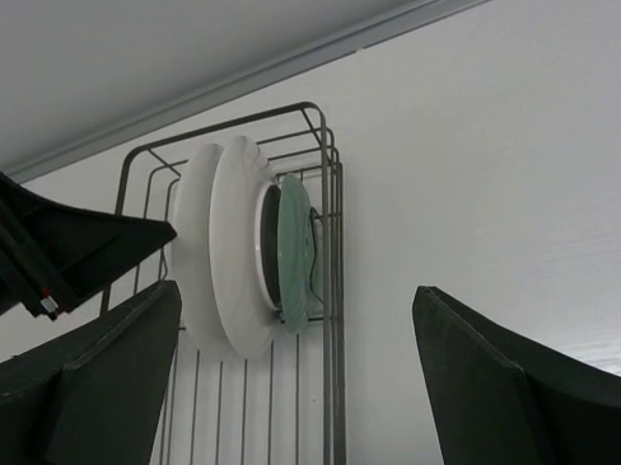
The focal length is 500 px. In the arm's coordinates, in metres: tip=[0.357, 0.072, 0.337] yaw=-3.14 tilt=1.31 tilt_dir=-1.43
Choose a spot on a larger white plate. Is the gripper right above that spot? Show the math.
Larger white plate: pixel (243, 179)
Spot straight below the gripper: (481, 394)
Offset right in the image ≈ -0.137 m
Offset up in the image ≈ 0.161 m
Image right, in the arm's axes = (cos(yaw), sin(yaw)) = (cos(-3.14), sin(-3.14)) = (-1.000, -0.002)
Image up, in the arm's axes = (-sin(yaw), cos(yaw)) = (0.002, -1.000)
Move = offset right × image right + offset up × image up = -0.137 × (-1.000, -0.002) + 0.161 × (0.002, -1.000) = (0.137, -0.161) m
Goal = tip + move = (0.357, 0.072) + (0.137, -0.161) = (0.494, -0.089) m
Distance to move = √(0.137² + (-0.161)²) = 0.211 m
Lined up (within 0.02 m)? 0.211 ≥ 0.02, so no
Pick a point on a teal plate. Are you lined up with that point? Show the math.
Teal plate: pixel (297, 247)
Spot straight below the gripper: (481, 394)
Offset right in the image ≈ -0.113 m
Offset up in the image ≈ 0.113 m
Image right, in the arm's axes = (cos(yaw), sin(yaw)) = (cos(-3.14), sin(-3.14)) = (-1.000, -0.002)
Image up, in the arm's axes = (-sin(yaw), cos(yaw)) = (0.002, -1.000)
Move = offset right × image right + offset up × image up = -0.113 × (-1.000, -0.002) + 0.113 × (0.002, -1.000) = (0.113, -0.113) m
Goal = tip + move = (0.357, 0.072) + (0.113, -0.113) = (0.470, -0.041) m
Distance to move = √(0.113² + (-0.113)²) = 0.160 m
Lined up (within 0.02 m)? 0.160 ≥ 0.02, so no
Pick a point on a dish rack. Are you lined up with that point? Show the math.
Dish rack: pixel (251, 433)
Spot straight below the gripper: (481, 394)
Offset right in the image ≈ -0.229 m
Offset up in the image ≈ -0.027 m
Image right, in the arm's axes = (cos(yaw), sin(yaw)) = (cos(-3.14), sin(-3.14)) = (-1.000, -0.002)
Image up, in the arm's axes = (-sin(yaw), cos(yaw)) = (0.002, -1.000)
Move = offset right × image right + offset up × image up = -0.229 × (-1.000, -0.002) + (-0.027) × (0.002, -1.000) = (0.229, 0.027) m
Goal = tip + move = (0.357, 0.072) + (0.229, 0.027) = (0.586, 0.099) m
Distance to move = √(0.229² + 0.027²) = 0.231 m
Lined up (within 0.02 m)? 0.231 ≥ 0.02, so no
